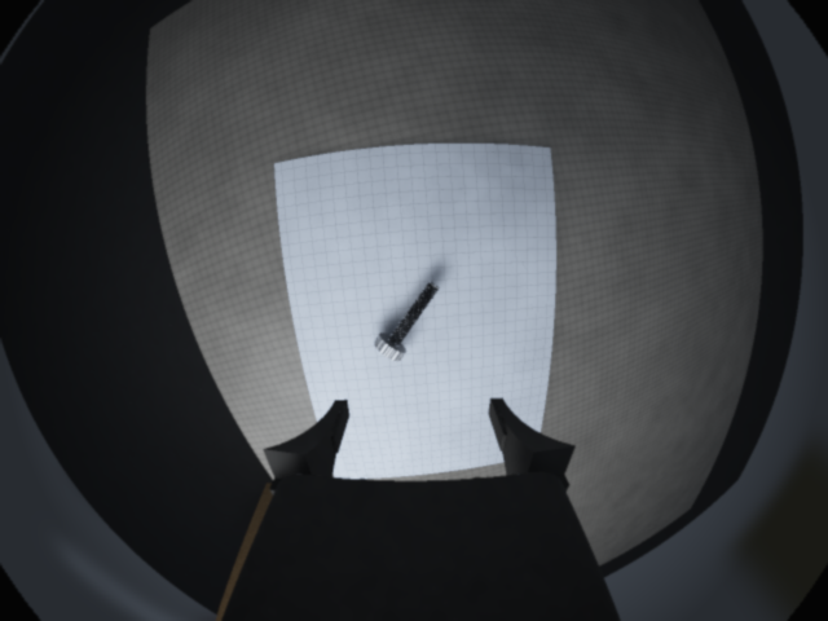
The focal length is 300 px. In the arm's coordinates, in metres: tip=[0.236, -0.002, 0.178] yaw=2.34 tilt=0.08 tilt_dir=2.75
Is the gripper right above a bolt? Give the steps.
Bolt: pixel (392, 342)
Spot straight below the gripper: (407, 327)
Error right in the image: about -0.013 m
Error up in the image: about -0.013 m
Image right, in the arm's axes = (cos(yaw), sin(yaw)) = (cos(2.34), sin(2.34)) = (-0.696, 0.718)
Image up, in the arm's axes = (-sin(yaw), cos(yaw)) = (-0.718, -0.696)
Move = error right * image right + error up * image up = -0.013 * (-0.696, 0.718) + (-0.013) * (-0.718, -0.696) = (0.018, 0.000) m
New position = tip + move = (0.236, -0.002) + (0.018, 0.000) = (0.254, -0.002) m
Distance to move = sqrt(0.018^2 + 0.000^2) = 0.018 m
Lined up (within 0.02 m)? 0.018 < 0.02, so yes
